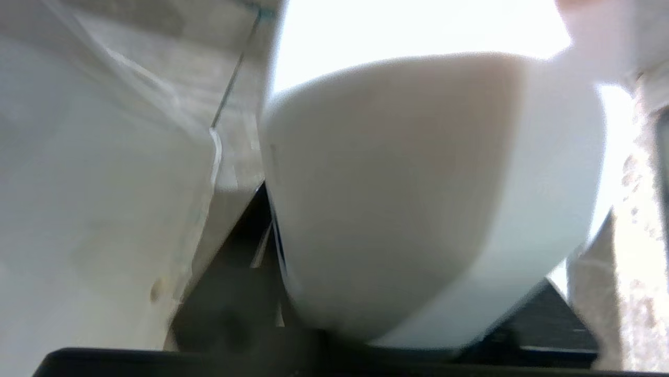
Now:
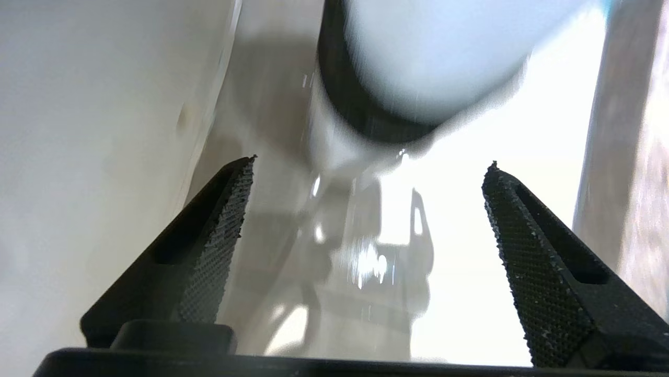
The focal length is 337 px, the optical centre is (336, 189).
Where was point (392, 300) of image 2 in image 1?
out of view
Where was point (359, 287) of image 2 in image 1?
out of view
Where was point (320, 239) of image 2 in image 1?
out of view
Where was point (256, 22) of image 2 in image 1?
[235, 177]
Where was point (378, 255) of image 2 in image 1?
out of view
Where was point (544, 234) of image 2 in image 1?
on the gripper
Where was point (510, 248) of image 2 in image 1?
on the gripper
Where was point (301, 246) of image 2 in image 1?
out of view
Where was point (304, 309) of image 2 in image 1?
out of view
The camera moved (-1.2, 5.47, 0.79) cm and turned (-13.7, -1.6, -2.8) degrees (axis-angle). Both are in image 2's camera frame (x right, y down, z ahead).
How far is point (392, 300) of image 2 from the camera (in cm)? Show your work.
Same point in image 1: out of view, so can't triangulate
Depth by eye ≈ 27.7 cm
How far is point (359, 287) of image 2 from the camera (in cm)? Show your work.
Same point in image 1: out of view, so can't triangulate
Depth by eye ≈ 27.5 cm
